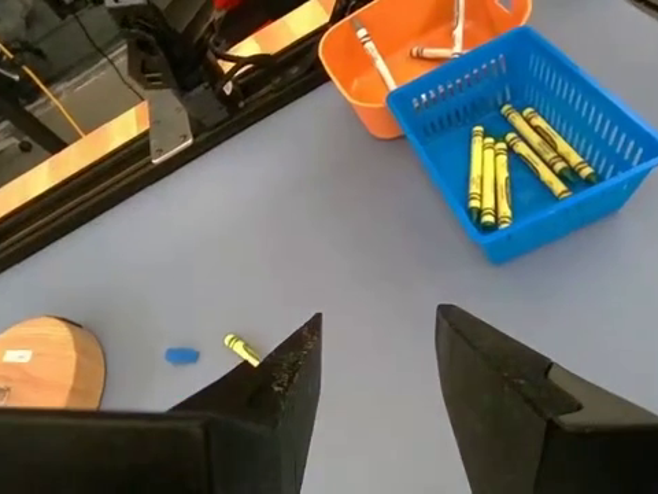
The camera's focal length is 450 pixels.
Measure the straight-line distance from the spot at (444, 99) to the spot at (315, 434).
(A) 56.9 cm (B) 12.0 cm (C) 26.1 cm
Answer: C
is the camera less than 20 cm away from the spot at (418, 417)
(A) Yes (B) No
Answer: B
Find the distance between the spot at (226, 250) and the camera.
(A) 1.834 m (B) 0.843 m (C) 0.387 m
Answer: C
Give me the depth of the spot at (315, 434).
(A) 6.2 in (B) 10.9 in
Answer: B
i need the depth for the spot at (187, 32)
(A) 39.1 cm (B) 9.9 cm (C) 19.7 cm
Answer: A
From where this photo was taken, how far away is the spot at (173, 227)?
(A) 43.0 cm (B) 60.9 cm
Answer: A
